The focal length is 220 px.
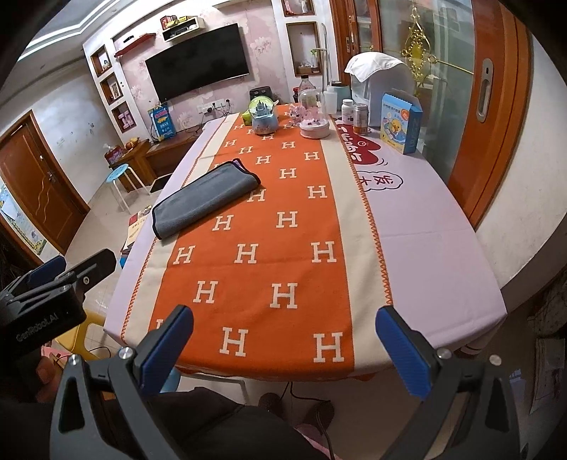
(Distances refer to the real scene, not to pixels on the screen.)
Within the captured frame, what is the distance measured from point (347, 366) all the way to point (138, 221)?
104.0 centimetres

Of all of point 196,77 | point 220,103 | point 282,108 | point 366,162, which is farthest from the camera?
point 220,103

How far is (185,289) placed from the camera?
39.3 cm

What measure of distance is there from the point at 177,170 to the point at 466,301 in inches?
37.22

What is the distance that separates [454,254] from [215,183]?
624mm

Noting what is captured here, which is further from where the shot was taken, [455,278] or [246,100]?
[246,100]

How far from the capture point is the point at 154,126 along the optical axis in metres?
2.062

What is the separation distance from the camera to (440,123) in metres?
0.599

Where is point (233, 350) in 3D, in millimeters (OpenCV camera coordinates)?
(-82, 172, 310)

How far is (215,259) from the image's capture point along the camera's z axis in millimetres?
428

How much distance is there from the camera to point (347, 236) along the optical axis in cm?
41.4

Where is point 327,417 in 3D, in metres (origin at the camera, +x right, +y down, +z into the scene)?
(0.192, 0.771, 0.711)

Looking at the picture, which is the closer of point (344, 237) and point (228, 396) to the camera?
point (344, 237)

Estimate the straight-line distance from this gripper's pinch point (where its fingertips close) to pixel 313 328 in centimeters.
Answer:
21.4

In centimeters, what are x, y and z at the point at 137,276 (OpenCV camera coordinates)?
(-35.6, 8.2, 43.3)

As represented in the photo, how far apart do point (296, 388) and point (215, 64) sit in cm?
275.4

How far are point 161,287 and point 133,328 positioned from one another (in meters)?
0.115

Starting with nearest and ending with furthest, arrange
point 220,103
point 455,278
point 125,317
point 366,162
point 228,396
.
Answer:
point 455,278 < point 125,317 < point 366,162 < point 228,396 < point 220,103

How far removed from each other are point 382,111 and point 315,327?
0.670 meters

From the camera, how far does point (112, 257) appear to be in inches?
5.00

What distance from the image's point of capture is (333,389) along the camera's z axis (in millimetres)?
838

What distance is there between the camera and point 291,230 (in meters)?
0.445

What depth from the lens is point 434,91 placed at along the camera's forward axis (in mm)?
540

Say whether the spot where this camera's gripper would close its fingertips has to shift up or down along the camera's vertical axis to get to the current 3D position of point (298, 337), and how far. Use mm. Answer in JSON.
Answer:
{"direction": "down", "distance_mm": 108}

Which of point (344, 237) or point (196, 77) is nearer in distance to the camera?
point (344, 237)

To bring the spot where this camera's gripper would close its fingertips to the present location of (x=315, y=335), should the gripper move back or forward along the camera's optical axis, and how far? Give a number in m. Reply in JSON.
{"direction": "forward", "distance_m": 0.179}

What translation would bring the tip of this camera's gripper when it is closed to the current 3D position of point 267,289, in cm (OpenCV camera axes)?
(-3.0, 4.4, 24.1)
